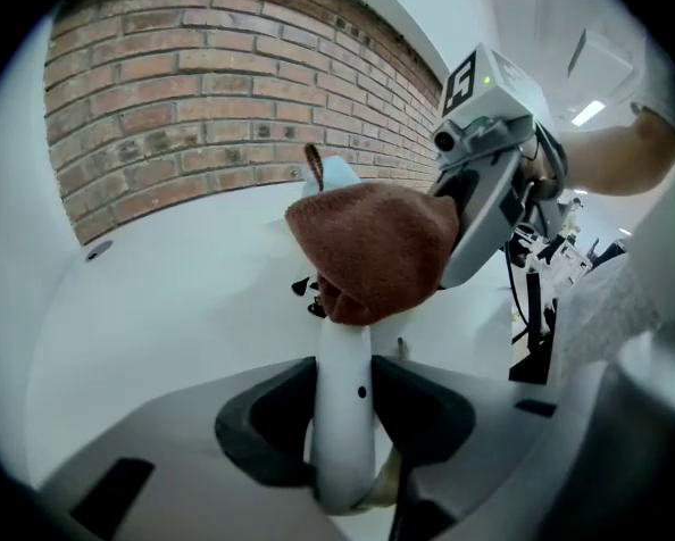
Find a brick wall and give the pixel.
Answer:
(208,103)

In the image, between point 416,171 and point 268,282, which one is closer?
point 268,282

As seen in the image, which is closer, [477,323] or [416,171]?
[477,323]

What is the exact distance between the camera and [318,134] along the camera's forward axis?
0.475 meters

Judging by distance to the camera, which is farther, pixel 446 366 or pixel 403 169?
pixel 403 169

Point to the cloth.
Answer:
(372, 250)

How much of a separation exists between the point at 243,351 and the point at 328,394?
0.233 feet

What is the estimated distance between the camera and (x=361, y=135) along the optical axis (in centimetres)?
59.2

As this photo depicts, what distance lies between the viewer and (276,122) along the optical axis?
14.56 inches

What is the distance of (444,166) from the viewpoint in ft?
0.449

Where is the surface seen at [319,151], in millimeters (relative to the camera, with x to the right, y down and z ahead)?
(-61, -404, 516)

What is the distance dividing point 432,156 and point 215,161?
1476 mm

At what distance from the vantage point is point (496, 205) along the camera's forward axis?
0.237 ft

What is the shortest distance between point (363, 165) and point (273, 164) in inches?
16.65

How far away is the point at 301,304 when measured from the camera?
0.153 metres

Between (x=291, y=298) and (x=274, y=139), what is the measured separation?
1.565 feet

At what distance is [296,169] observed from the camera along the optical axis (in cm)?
49.9

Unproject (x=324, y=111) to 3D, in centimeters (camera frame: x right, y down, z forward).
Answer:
(-4.5, -50.9, 43.7)

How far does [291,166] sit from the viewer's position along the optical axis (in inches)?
18.93
